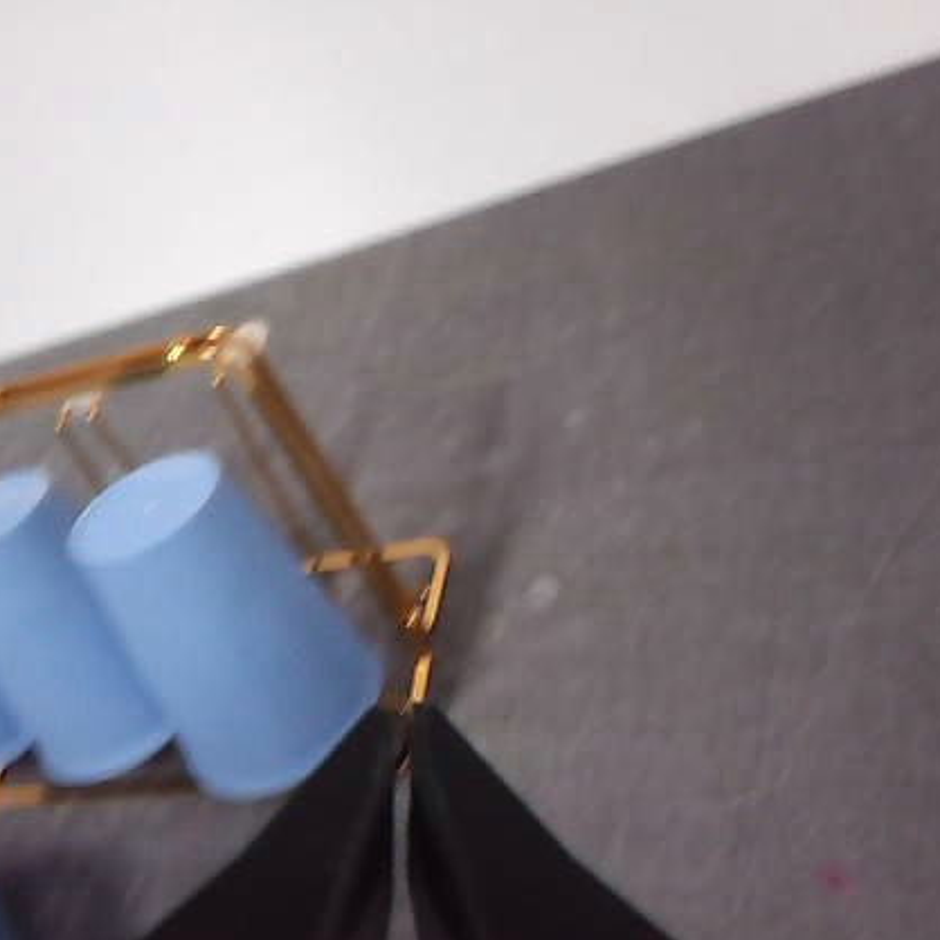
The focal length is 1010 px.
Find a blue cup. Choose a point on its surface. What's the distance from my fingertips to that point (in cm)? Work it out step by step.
Where the fingertips would meet: pixel (403, 739), depth ≈ 12.3 cm
Blue cup: pixel (259, 673), depth ≈ 34.0 cm
Forward = object depth − fingertip depth = 34.0 − 12.3 = 21.7 cm
Right of the fingertips ≈ -4.7 cm
Down from the fingertips ≈ 3.0 cm
Total distance = √(forward² + right² + down²) = √(21.7² + (-4.7)² + 3.0²) = 22.4 cm
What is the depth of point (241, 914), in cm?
7.8
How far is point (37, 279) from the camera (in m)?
0.864
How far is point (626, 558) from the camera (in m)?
0.430
